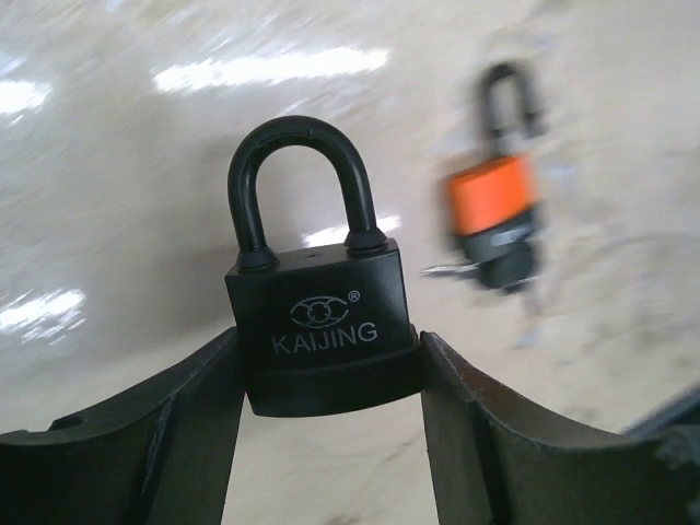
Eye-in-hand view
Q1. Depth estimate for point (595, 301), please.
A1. ~12.0 inches

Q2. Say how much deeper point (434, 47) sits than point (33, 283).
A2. ~1.8 inches

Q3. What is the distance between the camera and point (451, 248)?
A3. ~9.0 inches

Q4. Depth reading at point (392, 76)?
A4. ~7.4 inches

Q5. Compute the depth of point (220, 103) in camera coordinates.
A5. ~6.3 inches

